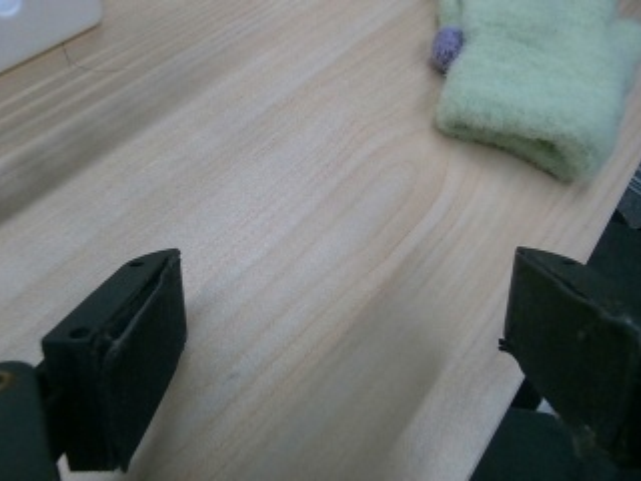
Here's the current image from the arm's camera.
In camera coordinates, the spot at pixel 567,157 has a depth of 144mm.
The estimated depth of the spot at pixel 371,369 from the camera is 109mm.
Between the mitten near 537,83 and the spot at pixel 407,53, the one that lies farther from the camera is the spot at pixel 407,53.
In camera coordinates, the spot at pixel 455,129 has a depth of 148mm.
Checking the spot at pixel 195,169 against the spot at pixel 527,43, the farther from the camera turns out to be the spot at pixel 527,43.
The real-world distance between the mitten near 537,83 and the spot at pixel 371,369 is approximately 110mm.
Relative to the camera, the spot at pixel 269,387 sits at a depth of 102mm.
